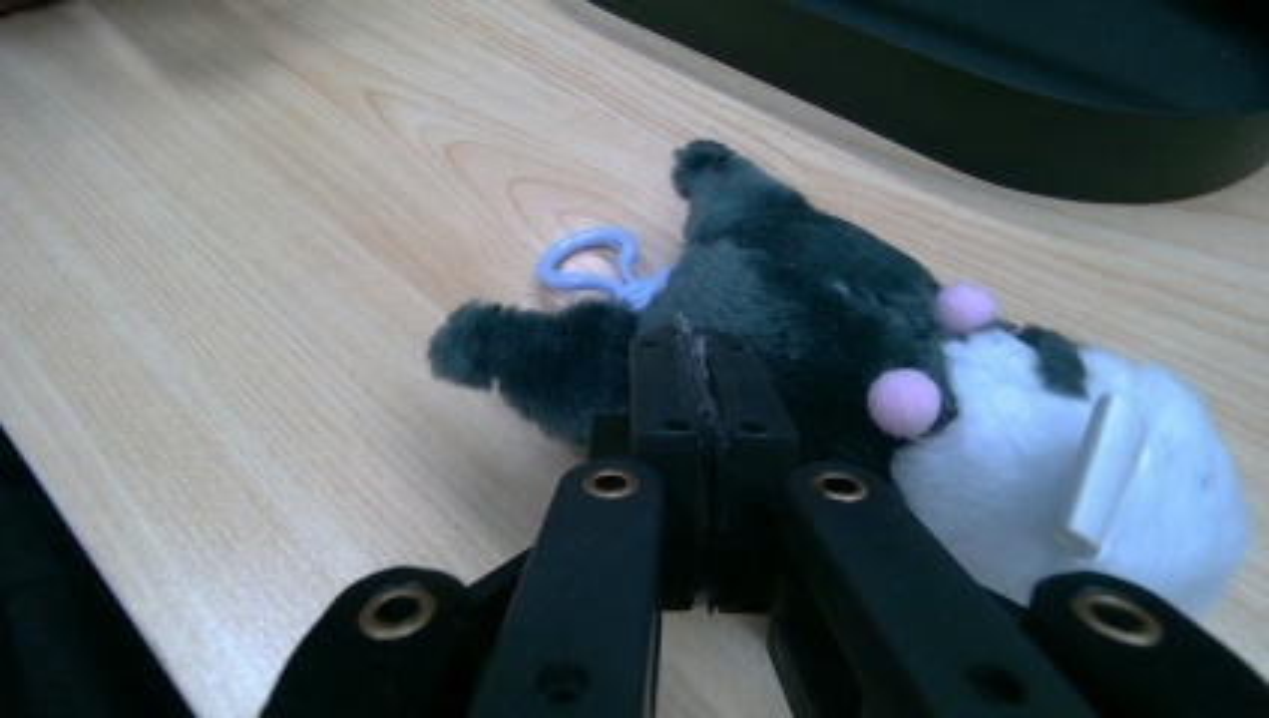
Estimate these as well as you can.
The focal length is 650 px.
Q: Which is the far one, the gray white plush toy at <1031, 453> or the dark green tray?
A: The dark green tray.
